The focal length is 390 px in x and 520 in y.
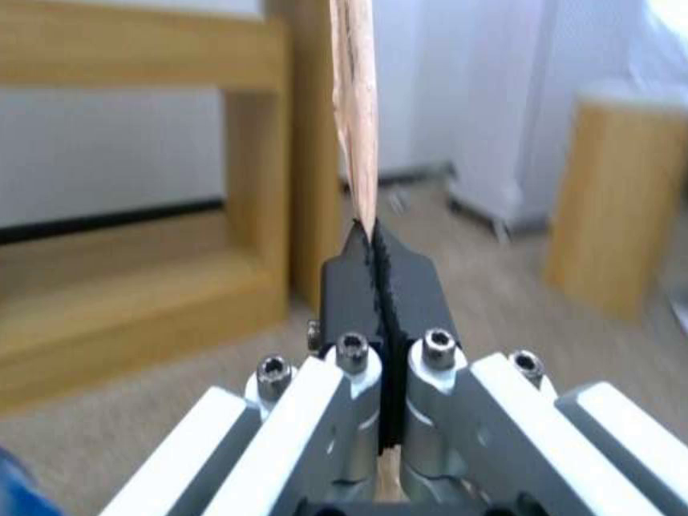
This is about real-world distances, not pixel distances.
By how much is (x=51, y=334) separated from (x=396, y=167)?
1.391 m

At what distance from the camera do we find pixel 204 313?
75.0 centimetres

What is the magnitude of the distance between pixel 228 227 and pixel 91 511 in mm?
597

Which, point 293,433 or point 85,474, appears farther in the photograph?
point 85,474

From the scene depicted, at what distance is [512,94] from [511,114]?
0.041 metres

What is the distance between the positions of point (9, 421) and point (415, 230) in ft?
3.396

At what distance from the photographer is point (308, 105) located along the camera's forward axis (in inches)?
28.38

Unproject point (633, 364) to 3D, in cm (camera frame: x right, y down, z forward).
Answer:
(58.4, 16.0, 79.7)

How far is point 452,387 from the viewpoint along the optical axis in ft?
0.274

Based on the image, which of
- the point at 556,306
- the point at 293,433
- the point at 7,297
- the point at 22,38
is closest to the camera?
the point at 293,433

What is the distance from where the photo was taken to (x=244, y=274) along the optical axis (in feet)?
2.655

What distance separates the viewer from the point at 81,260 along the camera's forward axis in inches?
31.45

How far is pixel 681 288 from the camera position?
3.393 feet

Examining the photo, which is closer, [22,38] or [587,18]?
[22,38]

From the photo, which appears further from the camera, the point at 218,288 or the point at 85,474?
the point at 218,288

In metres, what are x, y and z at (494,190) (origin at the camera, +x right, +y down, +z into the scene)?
(0.459, -0.157, 1.199)

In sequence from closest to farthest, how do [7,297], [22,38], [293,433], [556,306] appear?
[293,433] → [22,38] → [7,297] → [556,306]

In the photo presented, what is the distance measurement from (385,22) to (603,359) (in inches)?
45.35

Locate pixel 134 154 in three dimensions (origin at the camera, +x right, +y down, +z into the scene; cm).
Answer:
(-61.3, -22.9, 111.8)

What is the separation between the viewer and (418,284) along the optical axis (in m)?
0.110

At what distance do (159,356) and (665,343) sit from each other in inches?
41.36

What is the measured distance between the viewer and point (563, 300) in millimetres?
972

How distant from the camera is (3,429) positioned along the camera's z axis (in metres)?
0.577
